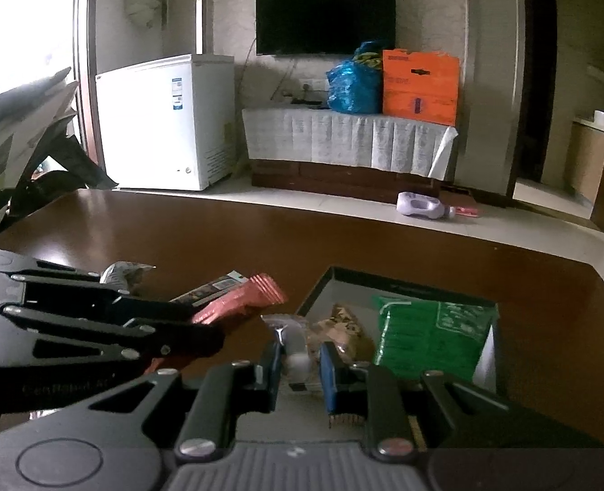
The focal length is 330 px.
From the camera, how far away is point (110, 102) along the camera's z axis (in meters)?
1.986

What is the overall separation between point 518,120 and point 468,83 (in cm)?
42.8

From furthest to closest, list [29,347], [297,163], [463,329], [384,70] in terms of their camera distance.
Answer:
1. [297,163]
2. [384,70]
3. [463,329]
4. [29,347]

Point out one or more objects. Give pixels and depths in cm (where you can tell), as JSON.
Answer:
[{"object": "white freezer", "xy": [166, 121], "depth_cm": 194.9}, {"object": "brown snack", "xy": [342, 324], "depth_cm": 27.1}, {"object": "orange packet", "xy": [243, 304], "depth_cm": 19.1}, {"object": "small clear packet", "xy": [294, 349]}]

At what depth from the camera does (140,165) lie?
7.131 feet

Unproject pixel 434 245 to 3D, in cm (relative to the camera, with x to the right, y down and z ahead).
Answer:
(20.2, -0.2, 48.8)

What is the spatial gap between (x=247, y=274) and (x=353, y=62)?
1721 mm

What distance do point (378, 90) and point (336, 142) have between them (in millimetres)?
408

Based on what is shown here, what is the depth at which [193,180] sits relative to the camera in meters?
2.106

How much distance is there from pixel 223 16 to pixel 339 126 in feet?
4.611

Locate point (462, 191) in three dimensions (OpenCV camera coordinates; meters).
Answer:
(1.122, -0.391, 2.146)

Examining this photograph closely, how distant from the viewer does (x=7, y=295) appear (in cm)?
10.7

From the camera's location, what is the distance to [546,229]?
6.070ft

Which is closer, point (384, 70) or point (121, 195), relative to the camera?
point (121, 195)

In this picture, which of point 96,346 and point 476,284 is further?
point 476,284

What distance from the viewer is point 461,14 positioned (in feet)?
5.450

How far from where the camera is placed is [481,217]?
191.6 cm

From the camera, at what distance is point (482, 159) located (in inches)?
81.39
